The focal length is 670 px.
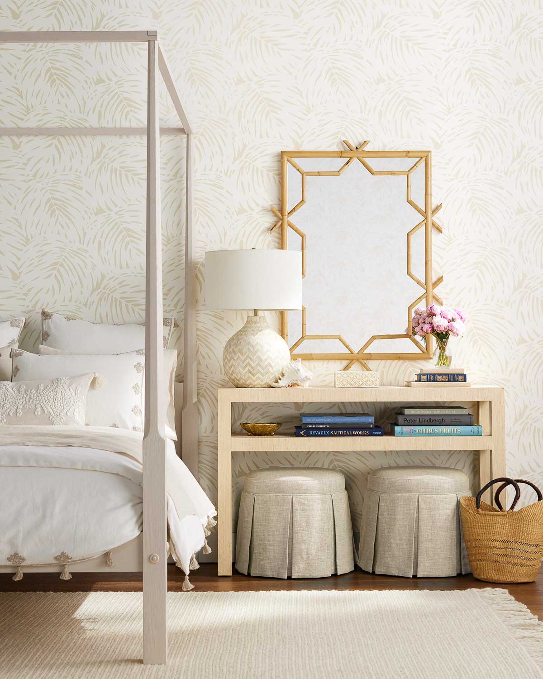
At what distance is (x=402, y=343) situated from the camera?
3521mm

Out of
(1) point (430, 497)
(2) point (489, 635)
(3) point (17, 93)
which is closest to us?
(2) point (489, 635)

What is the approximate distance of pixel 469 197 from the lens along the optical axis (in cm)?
352

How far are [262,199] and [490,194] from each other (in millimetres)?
1194

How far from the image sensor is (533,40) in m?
3.52

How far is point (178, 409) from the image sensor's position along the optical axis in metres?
3.41

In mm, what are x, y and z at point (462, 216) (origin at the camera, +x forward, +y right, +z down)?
(3525, 997, -645)

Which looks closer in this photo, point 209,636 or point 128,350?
point 209,636

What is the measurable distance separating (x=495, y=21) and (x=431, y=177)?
0.88 meters

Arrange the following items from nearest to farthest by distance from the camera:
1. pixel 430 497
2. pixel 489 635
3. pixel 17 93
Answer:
1. pixel 489 635
2. pixel 430 497
3. pixel 17 93

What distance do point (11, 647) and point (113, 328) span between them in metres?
1.56

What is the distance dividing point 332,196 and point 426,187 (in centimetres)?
49

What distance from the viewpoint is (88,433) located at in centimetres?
233

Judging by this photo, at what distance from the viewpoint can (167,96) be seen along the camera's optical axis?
138 inches

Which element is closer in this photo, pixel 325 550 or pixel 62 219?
pixel 325 550

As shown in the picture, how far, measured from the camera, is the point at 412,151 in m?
3.50

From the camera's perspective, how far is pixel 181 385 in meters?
3.44

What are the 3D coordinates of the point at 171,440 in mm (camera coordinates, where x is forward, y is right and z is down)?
(3043, -452, 454)

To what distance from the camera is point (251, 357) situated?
124 inches

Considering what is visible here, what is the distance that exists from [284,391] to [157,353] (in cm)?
107

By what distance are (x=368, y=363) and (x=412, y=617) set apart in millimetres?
1368

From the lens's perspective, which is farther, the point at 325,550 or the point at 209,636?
the point at 325,550

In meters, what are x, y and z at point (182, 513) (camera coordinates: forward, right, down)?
(2.18, -0.29, 0.56)
